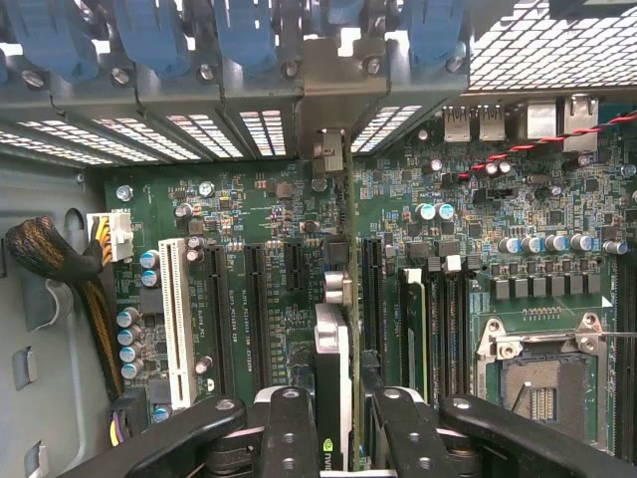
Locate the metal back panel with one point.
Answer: 249,125
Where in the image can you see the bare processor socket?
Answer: 543,384
